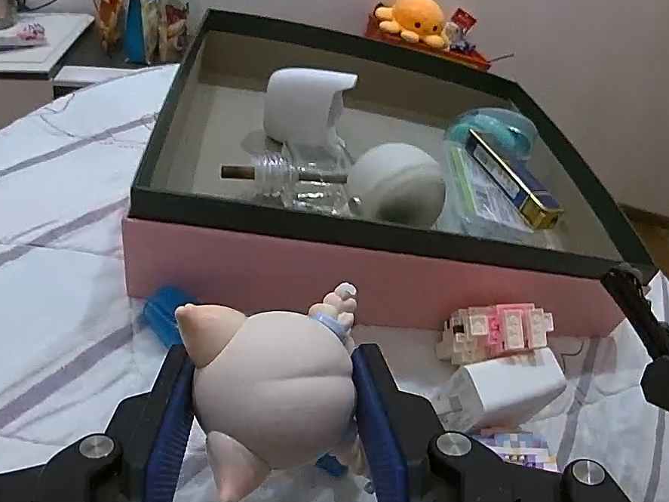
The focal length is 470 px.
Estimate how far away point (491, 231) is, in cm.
22.6
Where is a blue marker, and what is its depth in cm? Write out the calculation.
Pixel: (161, 318)
Edges: (158, 339), (173, 287)
Size in the image = sqrt((173 - 158)^2 + (339 - 287)^2) = 54 px
Actual size ≈ 2.2 cm
Distance = focal length * actual size / size in the image = 470 * 2.2 / 54 = 19.1 cm
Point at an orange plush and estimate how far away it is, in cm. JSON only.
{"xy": [417, 16], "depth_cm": 104.5}
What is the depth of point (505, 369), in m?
0.16
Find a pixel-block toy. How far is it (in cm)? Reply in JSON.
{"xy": [519, 447], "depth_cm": 14.9}
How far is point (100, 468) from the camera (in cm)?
7.0
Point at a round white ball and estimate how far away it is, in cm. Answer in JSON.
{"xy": [398, 194], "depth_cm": 18.7}
